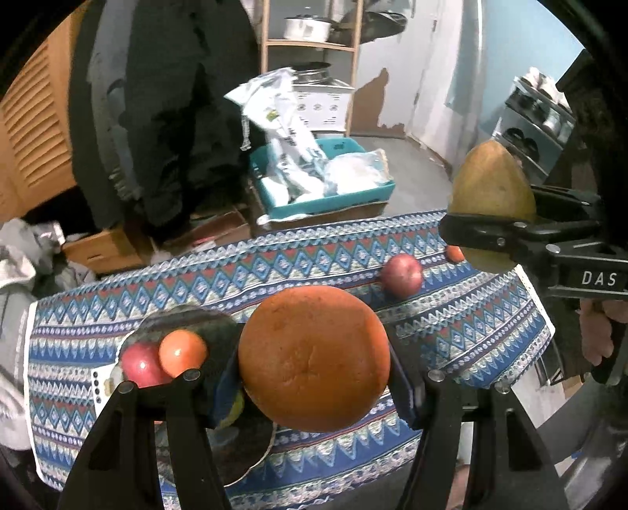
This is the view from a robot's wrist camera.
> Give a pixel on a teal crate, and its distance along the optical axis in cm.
(325, 200), 53.2 cm
